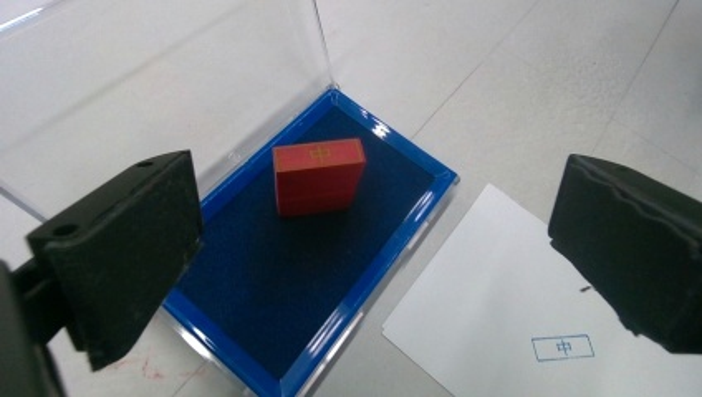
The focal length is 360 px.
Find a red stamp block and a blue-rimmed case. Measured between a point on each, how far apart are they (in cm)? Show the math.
Red stamp block: pixel (320, 174), depth ≈ 13.0 cm
Blue-rimmed case: pixel (408, 224), depth ≈ 16.8 cm
Difference across the image ≈ 4.3 cm
Depth difference = 16.8 − 13.0 = 3.8 cm
Total distance = √(difference across the image² + depth difference²) = √(4.3² + 3.8²) = 5.7 cm
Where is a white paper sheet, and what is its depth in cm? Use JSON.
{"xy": [497, 315], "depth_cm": 17.0}
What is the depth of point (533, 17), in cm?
28.1
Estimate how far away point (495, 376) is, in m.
0.158
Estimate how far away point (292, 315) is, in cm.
14.4
